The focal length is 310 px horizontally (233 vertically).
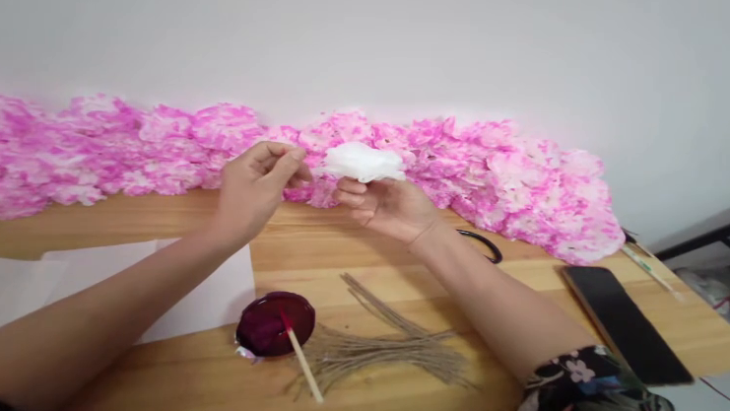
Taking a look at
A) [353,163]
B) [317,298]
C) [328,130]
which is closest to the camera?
[353,163]

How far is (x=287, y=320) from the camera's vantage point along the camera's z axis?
299 millimetres

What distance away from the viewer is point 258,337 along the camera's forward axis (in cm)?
28.1

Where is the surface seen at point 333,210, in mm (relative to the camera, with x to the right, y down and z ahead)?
(-44, 8, 435)

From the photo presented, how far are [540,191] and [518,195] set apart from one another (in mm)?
29

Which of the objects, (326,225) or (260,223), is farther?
(326,225)

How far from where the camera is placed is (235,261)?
1.178ft

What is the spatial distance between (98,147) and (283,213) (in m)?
0.23

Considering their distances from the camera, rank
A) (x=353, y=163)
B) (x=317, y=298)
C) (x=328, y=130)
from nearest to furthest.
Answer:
(x=353, y=163), (x=317, y=298), (x=328, y=130)

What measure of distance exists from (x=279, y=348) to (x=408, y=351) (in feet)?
0.39

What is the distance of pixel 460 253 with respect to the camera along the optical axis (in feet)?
1.06

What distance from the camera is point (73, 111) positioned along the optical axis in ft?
0.99

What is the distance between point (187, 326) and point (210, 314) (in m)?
0.02

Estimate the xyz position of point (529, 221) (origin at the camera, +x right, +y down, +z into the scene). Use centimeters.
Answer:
(23.3, 2.8, 44.5)

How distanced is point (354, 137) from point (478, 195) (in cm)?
22.6

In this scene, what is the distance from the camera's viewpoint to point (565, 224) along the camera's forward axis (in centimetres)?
44.5

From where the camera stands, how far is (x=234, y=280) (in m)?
0.34

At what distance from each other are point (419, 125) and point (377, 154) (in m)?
0.16

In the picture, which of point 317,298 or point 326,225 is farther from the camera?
point 326,225

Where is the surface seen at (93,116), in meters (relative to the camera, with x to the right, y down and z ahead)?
(-0.284, -0.124, 0.311)

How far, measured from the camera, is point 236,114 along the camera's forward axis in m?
0.35

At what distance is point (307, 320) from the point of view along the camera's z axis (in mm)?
297

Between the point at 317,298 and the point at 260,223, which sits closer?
the point at 260,223
